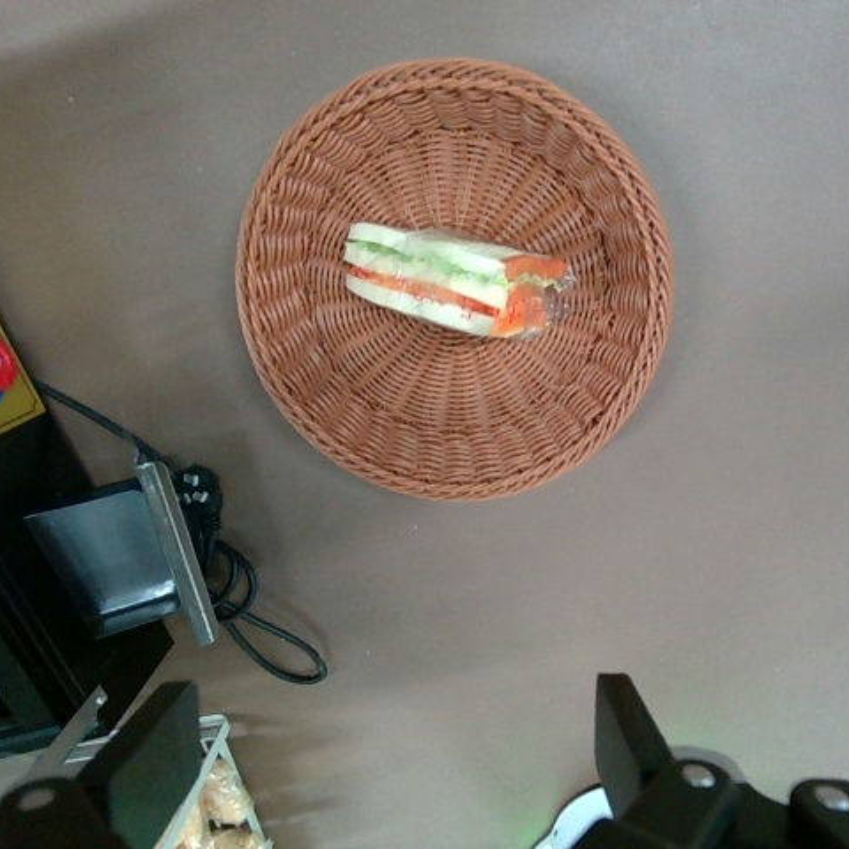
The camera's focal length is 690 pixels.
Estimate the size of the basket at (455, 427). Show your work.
True size ≈ 29.1 cm
Edge pixels: (454, 59), (454, 497)
Size in the image = 497 - 59 = 438 px
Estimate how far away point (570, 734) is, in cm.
64.7
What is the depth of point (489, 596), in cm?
60.0
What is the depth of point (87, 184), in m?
0.493
